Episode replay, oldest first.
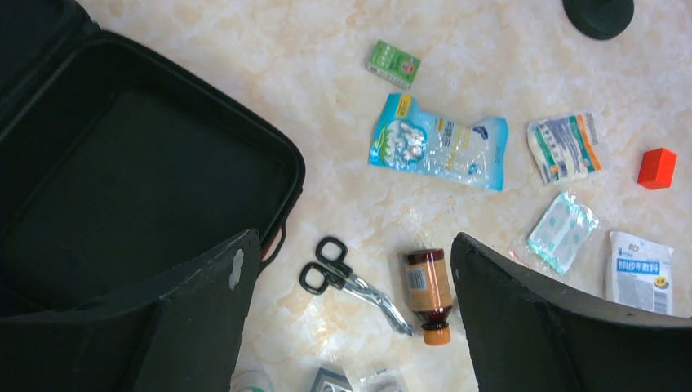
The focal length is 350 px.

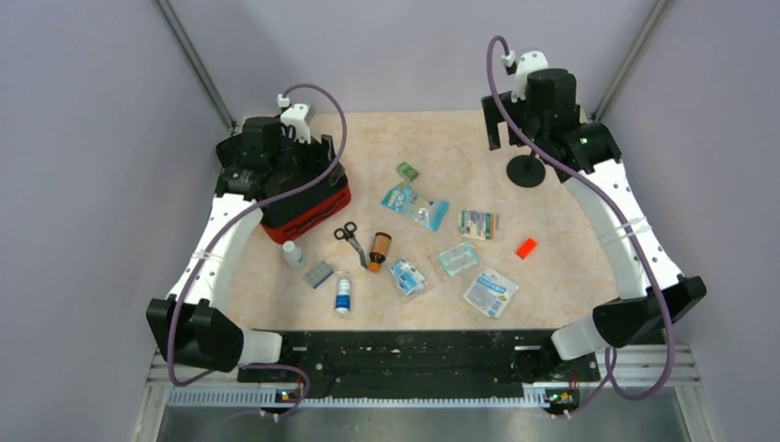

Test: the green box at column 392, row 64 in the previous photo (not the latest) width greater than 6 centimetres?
No
